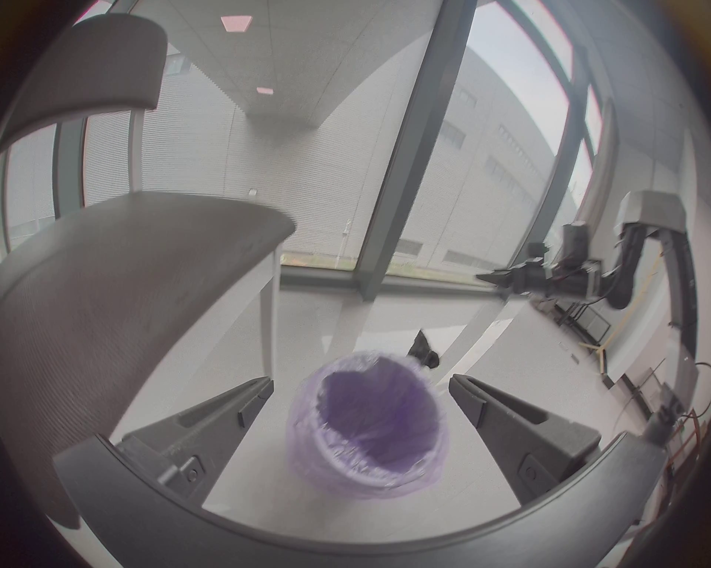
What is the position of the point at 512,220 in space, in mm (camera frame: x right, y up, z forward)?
(1135, 467, 1124)

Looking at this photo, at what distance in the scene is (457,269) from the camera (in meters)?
1.238

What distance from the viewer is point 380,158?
2.269ft

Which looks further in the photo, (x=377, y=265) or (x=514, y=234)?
(x=514, y=234)

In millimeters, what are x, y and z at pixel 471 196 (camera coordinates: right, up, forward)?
(638, 488, 914)

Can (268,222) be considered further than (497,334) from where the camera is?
No

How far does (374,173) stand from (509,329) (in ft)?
4.381

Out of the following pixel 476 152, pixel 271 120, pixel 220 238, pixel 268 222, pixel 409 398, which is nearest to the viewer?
pixel 220 238

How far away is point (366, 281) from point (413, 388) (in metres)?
0.572

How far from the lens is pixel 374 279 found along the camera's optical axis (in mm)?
836

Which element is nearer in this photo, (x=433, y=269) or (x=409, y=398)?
(x=409, y=398)

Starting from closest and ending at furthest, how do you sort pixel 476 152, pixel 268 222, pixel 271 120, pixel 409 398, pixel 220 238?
1. pixel 220 238
2. pixel 268 222
3. pixel 409 398
4. pixel 271 120
5. pixel 476 152

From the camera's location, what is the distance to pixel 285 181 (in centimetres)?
64.7

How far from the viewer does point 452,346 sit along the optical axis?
0.824 m

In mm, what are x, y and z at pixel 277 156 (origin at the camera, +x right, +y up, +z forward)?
(-291, 464, 580)

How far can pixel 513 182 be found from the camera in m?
0.921

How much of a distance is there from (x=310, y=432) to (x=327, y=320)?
0.540 metres

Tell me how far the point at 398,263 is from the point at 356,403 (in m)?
0.829

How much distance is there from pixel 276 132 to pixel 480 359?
1283 mm

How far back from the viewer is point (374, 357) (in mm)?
351

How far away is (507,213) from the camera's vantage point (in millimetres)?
1065

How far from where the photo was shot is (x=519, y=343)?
39.80 inches

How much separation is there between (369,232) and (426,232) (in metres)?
0.342
